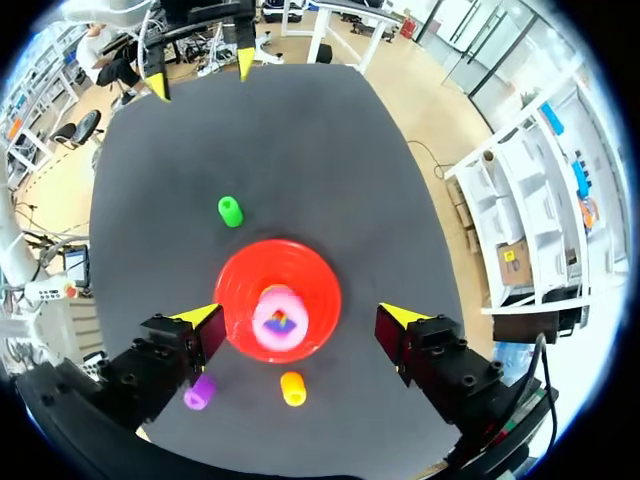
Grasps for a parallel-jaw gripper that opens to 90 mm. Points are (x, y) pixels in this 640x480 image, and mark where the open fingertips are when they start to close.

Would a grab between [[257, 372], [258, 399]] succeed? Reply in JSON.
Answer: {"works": false, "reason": "misses"}

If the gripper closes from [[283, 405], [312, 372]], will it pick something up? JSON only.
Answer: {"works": true}

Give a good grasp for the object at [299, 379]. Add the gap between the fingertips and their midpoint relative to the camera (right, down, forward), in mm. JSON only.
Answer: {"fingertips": [[274, 389], [310, 384]], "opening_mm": 50, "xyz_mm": [-21, 208, 232]}

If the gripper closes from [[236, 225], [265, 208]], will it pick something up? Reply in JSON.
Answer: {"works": false, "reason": "slips"}

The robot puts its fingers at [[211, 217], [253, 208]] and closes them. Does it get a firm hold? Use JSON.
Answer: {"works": true}

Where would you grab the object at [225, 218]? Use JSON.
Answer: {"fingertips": [[217, 222], [246, 205]]}

